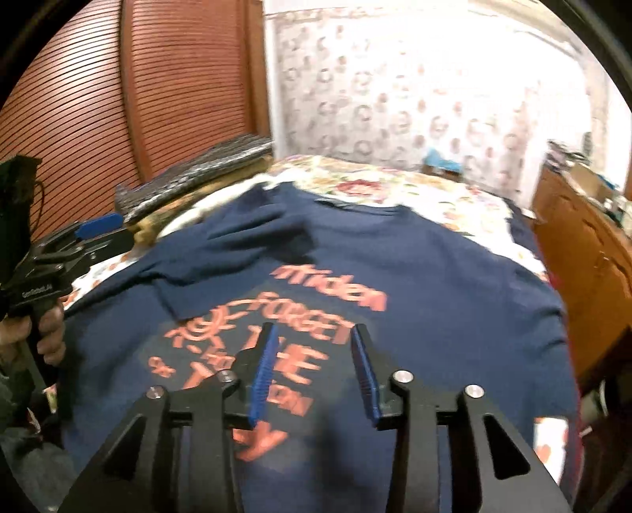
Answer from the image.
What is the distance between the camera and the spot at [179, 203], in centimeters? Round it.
Roughly 33 cm.
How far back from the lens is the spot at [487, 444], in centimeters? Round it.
Roughly 4 cm.
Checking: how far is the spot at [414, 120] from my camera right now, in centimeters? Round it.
Roughly 151 cm.
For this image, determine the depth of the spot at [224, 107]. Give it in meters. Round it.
Roughly 0.97 m.
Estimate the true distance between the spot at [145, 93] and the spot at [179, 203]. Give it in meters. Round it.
Roughly 0.76 m.
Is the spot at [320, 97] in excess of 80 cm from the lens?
Yes.
